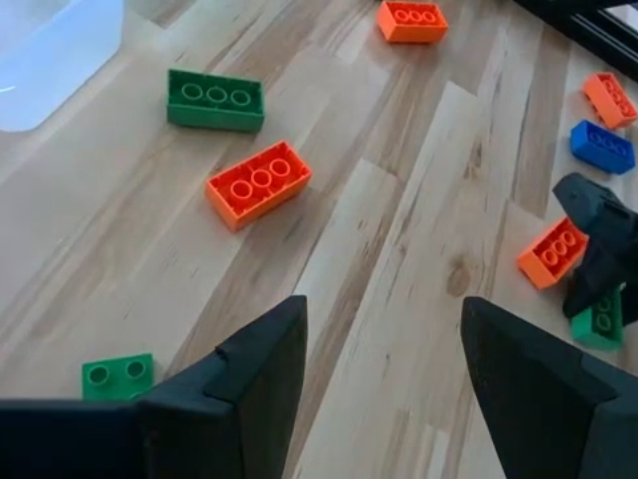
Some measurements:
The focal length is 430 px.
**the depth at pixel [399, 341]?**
Pixel [399, 341] sits about 29 cm away.

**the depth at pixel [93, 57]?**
Pixel [93, 57] sits about 29 cm away.

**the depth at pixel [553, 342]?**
Pixel [553, 342] sits about 8 cm away.

